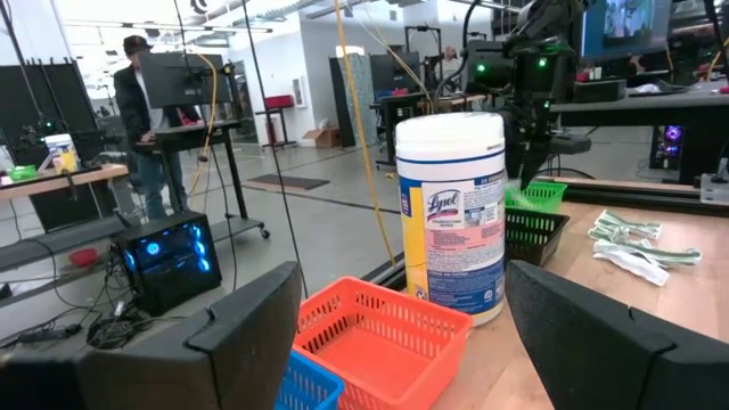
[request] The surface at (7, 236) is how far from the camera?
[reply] roughly 2.36 meters
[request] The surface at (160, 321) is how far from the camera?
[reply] roughly 1.86 meters
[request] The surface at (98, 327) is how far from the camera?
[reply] roughly 1.80 meters
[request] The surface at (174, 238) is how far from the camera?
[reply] roughly 2.01 meters
